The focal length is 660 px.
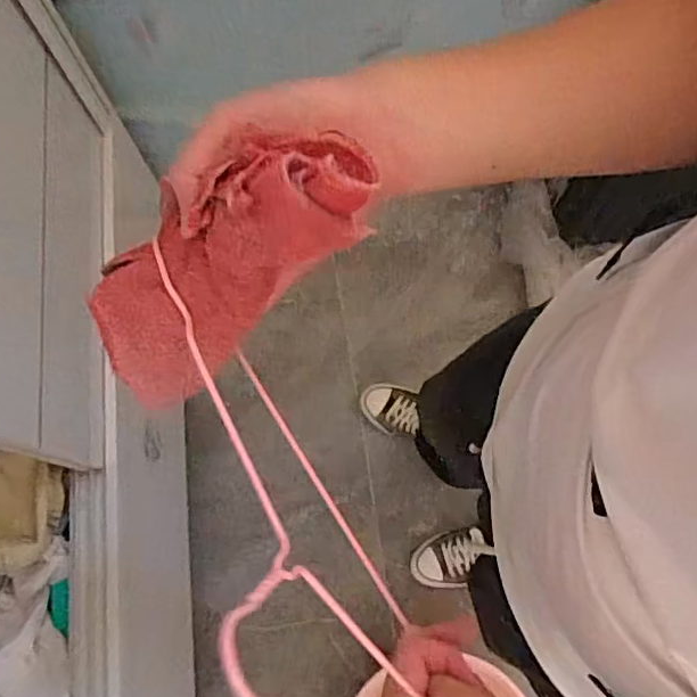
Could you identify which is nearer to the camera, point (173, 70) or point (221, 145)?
point (221, 145)

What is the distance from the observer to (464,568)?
1.298 m

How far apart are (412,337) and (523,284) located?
0.297m

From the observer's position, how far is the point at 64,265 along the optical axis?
3.695 feet

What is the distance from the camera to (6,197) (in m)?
1.029

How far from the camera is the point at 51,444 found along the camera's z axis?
42.41 inches

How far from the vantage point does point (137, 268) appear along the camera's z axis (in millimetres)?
398

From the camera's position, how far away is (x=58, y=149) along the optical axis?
3.376ft

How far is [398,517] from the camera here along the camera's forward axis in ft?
4.574

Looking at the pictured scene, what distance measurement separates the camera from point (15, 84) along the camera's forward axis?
3.013ft

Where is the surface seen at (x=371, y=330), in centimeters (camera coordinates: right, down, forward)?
(5.4, -3.8, 147.8)

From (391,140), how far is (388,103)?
0.061 ft

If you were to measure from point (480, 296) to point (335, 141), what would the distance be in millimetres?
1230

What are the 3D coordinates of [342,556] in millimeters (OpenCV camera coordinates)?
(-12, 433, 1358)

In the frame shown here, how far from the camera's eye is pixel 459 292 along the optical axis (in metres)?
1.505

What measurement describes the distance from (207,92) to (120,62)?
15.4 centimetres

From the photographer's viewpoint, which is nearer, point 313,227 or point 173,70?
point 313,227

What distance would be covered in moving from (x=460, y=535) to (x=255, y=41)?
0.989m

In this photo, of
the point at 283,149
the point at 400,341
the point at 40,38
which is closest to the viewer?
the point at 283,149

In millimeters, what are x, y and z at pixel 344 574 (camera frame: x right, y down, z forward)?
(-7, 468, 1346)

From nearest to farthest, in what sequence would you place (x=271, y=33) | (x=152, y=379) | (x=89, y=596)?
(x=152, y=379) < (x=89, y=596) < (x=271, y=33)

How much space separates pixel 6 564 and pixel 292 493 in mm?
622

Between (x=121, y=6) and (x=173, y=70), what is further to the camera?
(x=173, y=70)
